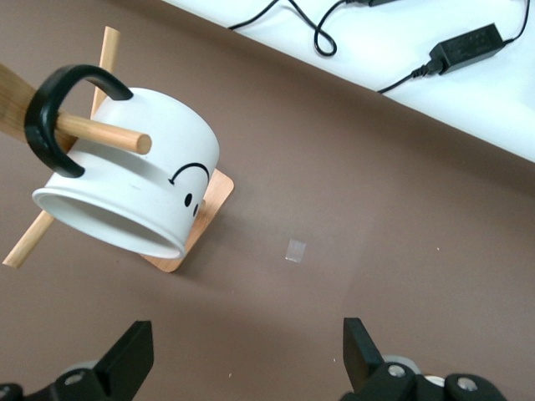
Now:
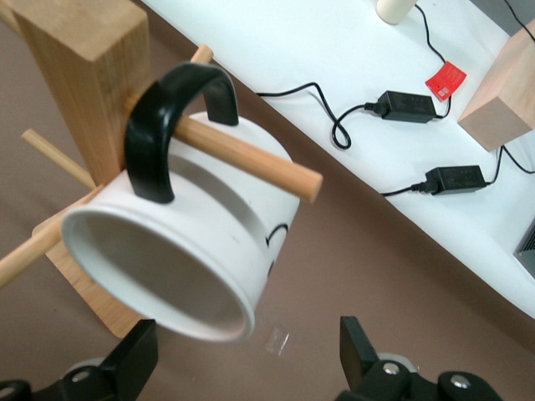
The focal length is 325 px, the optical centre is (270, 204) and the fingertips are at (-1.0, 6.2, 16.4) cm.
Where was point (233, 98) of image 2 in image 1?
[114, 79]
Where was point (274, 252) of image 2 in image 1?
[186, 187]
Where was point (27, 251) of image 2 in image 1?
[36, 226]
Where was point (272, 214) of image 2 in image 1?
[172, 159]
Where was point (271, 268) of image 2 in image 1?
[189, 199]
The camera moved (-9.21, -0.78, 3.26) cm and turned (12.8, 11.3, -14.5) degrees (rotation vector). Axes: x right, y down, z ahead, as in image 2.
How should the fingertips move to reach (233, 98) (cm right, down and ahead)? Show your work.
In image 1: (114, 79)
Lens distortion: small
Corrected for the turn = (114, 79) rotated by (-12.8, -11.3, 14.5) degrees = (73, 104)
Disparity in x = 73 − 233 = -160 px
Pixels from centre = 73 − 270 = -197 px
Depth = (focal length × move right − pixels from centre × move ahead) / disparity = (325 × (-9.21) − (-197) × 3.26) / (-160) = (-2993.25 − (-642.22)) / (-160) = -2351.03 / (-160) = 14.7 cm
Right of the camera = (x − centre x) × depth / focal length = (233 − 270) × 14.7 / 325 = -1.7 cm
Down from the camera = (y − centre y) × depth / focal length = (98 − 204) × 14.7 / 325 = -4.8 cm
Offset = (right, down, depth) − fingertips = (-1.7, -4.8, 14.7) − (-1.0, 6.2, 16.4) = (-0.7, -11.0, -1.7) cm
Between the fingers? no
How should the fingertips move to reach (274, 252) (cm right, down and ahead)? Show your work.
In image 1: (186, 187)
Lens distortion: small
Corrected for the turn = (186, 187) rotated by (-12.8, -11.3, 14.5) degrees = (111, 230)
Disparity in x = 111 − 274 = -163 px
Pixels from centre = 111 − 270 = -159 px
Depth = (focal length × move right − pixels from centre × move ahead) / disparity = (325 × (-9.21) − (-159) × 3.26) / (-163) = (-2993.25 − (-518.34)) / (-163) = -2474.91 / (-163) = 15.2 cm
Right of the camera = (x − centre x) × depth / focal length = (274 − 270) × 15.2 / 325 = 0.2 cm
Down from the camera = (y − centre y) × depth / focal length = (252 − 204) × 15.2 / 325 = 2.2 cm
Offset = (right, down, depth) − fingertips = (0.2, 2.2, 15.2) − (-1.0, 6.2, 16.4) = (1.2, -4.0, -1.2) cm
Between the fingers? no
